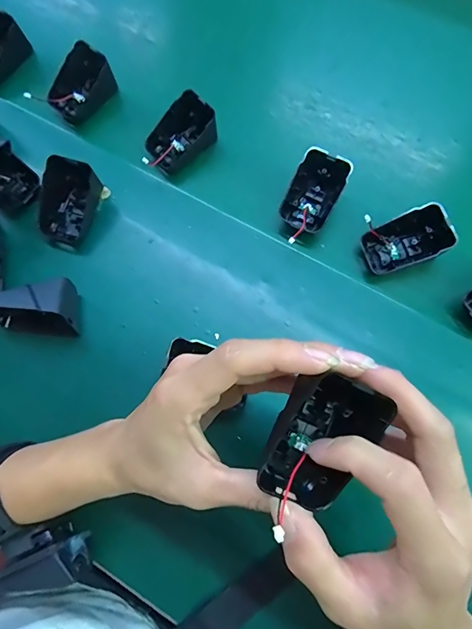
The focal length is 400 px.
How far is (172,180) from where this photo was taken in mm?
389

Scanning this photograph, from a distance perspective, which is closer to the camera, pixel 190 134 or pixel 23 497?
pixel 23 497

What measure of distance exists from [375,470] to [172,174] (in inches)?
12.54

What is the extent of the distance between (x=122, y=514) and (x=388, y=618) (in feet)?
0.669

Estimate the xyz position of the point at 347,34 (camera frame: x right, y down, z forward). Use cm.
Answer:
(21.4, -53.9, 76.1)

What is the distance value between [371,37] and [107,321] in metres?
0.773

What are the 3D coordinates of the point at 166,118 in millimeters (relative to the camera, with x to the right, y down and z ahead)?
(-67, -187, 379)

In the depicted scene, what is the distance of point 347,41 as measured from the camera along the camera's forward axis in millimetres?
771

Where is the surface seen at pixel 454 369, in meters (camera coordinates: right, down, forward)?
(0.184, 0.046, 0.333)

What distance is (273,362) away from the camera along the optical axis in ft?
0.579

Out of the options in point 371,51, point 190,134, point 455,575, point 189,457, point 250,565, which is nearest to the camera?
point 455,575

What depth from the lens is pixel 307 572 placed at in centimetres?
18.1

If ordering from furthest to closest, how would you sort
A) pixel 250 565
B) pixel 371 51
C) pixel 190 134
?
pixel 371 51 → pixel 190 134 → pixel 250 565

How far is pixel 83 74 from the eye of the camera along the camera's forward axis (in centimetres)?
40.0

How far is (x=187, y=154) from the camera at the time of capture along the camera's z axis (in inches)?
14.75

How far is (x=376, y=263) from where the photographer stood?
1.171 ft

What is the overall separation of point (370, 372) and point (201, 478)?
0.102 m

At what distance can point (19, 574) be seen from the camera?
262mm

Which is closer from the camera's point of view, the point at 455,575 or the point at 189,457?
the point at 455,575

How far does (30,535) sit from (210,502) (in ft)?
0.472

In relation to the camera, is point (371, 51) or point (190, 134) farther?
point (371, 51)

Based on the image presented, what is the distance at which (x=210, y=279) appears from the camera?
0.352m

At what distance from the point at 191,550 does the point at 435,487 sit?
0.201 meters
